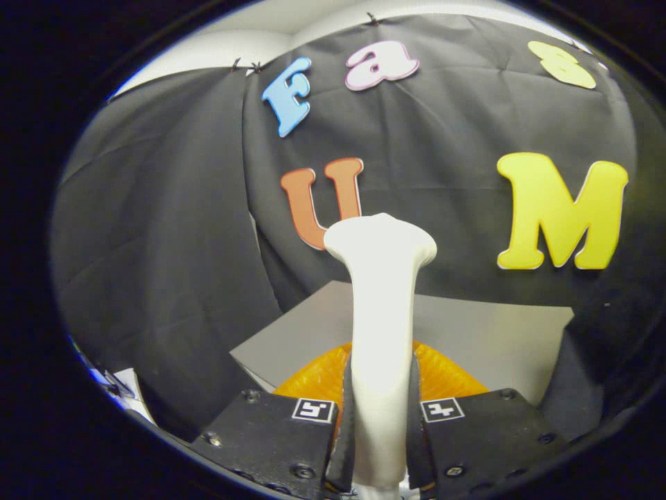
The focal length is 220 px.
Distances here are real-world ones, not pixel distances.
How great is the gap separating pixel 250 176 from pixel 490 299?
892 millimetres

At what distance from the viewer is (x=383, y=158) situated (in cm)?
51.7

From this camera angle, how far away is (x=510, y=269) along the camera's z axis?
0.412 metres

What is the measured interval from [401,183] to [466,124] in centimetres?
24.5

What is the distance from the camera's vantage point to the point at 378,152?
0.517 m

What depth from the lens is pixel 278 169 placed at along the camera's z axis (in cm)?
70.8

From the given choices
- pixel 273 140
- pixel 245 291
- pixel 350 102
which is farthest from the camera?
pixel 245 291

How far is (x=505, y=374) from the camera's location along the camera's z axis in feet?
0.543

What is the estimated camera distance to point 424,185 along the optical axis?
485mm

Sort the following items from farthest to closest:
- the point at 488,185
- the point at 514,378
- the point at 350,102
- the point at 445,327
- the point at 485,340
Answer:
the point at 350,102 → the point at 488,185 → the point at 445,327 → the point at 485,340 → the point at 514,378

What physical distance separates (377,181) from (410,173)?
0.300 feet

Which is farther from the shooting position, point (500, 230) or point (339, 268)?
point (339, 268)

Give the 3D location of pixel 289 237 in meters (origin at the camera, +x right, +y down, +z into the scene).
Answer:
(-0.149, -0.047, 0.753)

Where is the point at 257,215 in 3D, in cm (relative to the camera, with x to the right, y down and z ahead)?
(-27.6, -13.8, 76.6)

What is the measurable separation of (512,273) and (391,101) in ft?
1.964

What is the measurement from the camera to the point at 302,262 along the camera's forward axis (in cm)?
75.6

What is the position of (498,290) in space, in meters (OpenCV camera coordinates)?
(0.414, 0.122, 0.446)

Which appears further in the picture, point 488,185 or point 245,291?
point 245,291

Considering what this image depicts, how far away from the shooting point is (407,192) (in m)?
0.513

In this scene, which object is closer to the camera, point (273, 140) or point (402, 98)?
point (402, 98)

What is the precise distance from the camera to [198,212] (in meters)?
0.650

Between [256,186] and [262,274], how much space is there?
38.1cm

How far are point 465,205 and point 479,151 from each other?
15.6 cm
